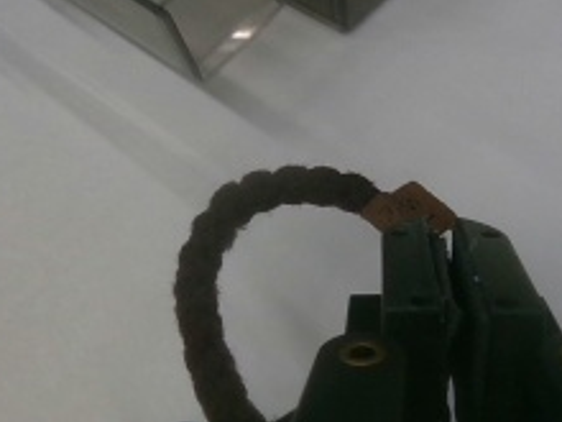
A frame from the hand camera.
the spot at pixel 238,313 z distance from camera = 185 mm
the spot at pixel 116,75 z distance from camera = 246 mm
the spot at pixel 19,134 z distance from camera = 237 mm
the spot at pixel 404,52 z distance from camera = 231 mm
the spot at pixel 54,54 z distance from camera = 257 mm
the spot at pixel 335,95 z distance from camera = 224 mm
